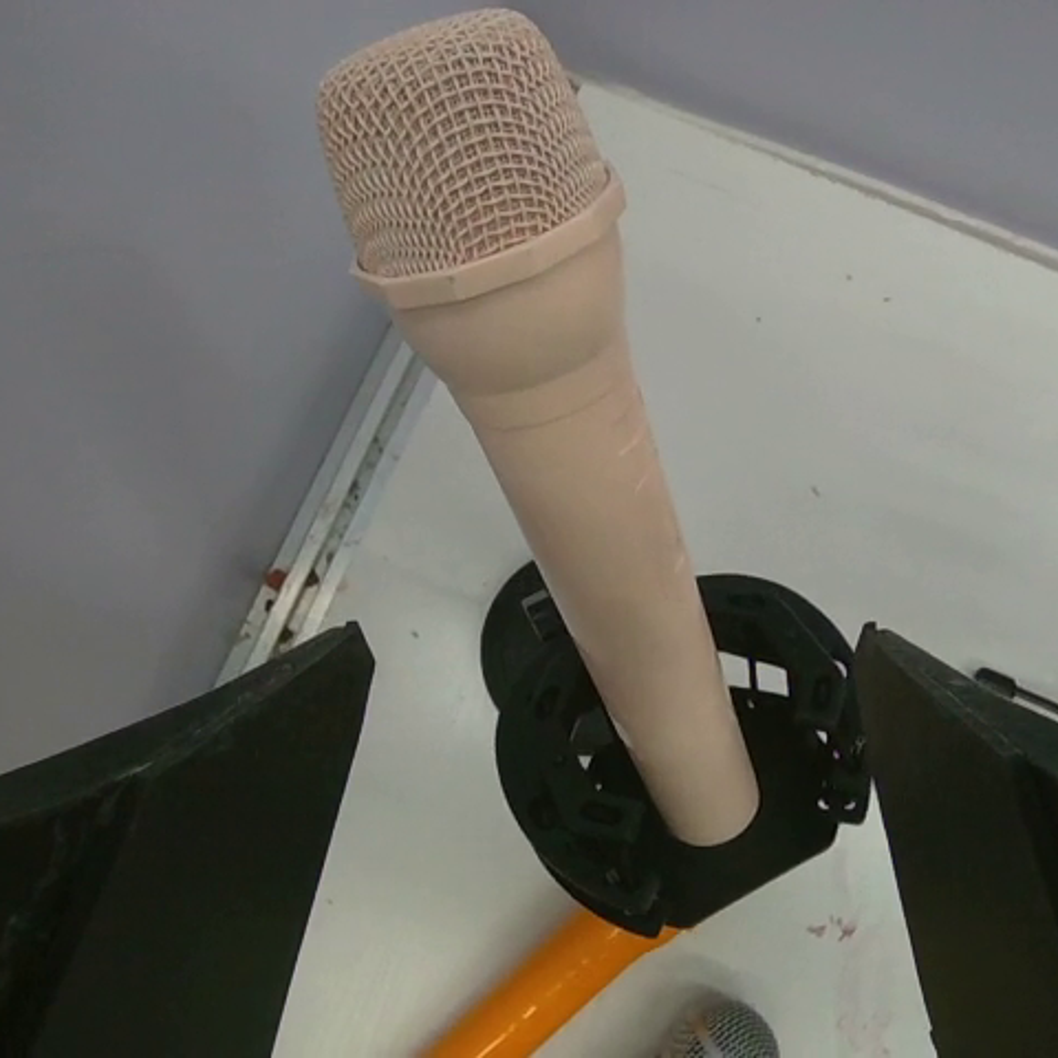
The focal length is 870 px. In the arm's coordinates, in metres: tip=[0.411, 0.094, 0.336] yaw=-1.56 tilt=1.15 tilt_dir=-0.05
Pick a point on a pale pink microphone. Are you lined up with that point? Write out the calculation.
Pale pink microphone: pixel (576, 508)
Where the gripper would land if it went straight down: (585, 691)
Error right in the picture ≈ -0.006 m
Error up in the picture ≈ 0.030 m
Picture right, in the arm's axes = (cos(yaw), sin(yaw)) = (cos(-1.56), sin(-1.56)) = (0.011, -1.000)
Picture up, in the arm's axes = (-sin(yaw), cos(yaw)) = (1.000, 0.011)
Move = error right * picture right + error up * picture up = -0.006 * (0.011, -1.000) + 0.030 * (1.000, 0.011) = (0.030, 0.006) m
New position = tip + move = (0.411, 0.094) + (0.030, 0.006) = (0.441, 0.100) m
Distance to move = sqrt(0.030^2 + 0.006^2) = 0.031 m
Lined up (within 0.02 m)? 0.031 >= 0.02, so no
